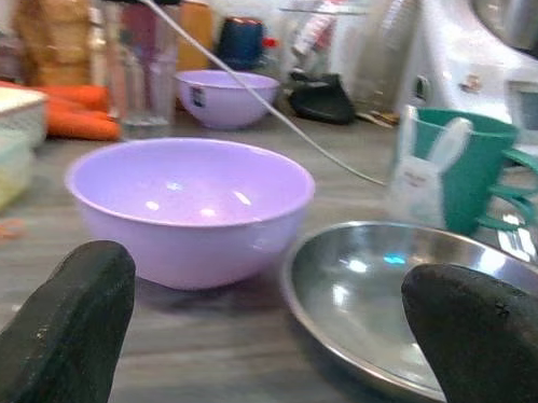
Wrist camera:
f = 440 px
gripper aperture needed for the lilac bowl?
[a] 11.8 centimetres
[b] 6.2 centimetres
[a] 11.8 centimetres
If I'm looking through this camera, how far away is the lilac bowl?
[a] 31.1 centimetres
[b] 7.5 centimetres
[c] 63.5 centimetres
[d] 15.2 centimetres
[a] 31.1 centimetres
